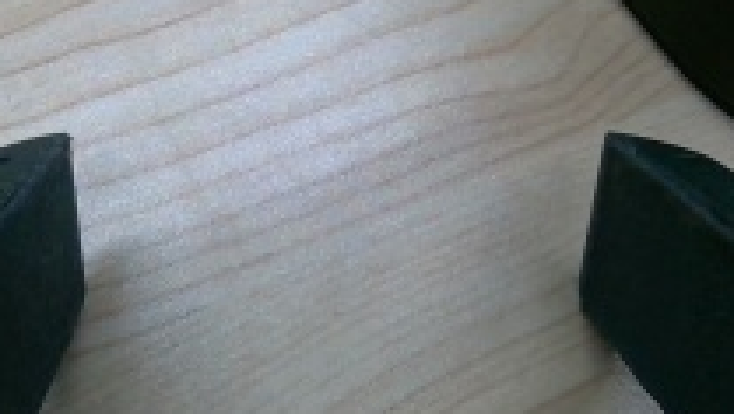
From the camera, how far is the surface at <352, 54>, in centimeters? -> The depth is 12.0 cm.
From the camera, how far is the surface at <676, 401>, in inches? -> Maybe 3.2 in.
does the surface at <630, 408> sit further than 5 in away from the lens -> nope
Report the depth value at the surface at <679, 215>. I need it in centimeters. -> Approximately 8.0 cm.
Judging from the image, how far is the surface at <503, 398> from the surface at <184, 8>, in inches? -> Close to 3.0 in.
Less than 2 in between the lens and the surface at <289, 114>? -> nope
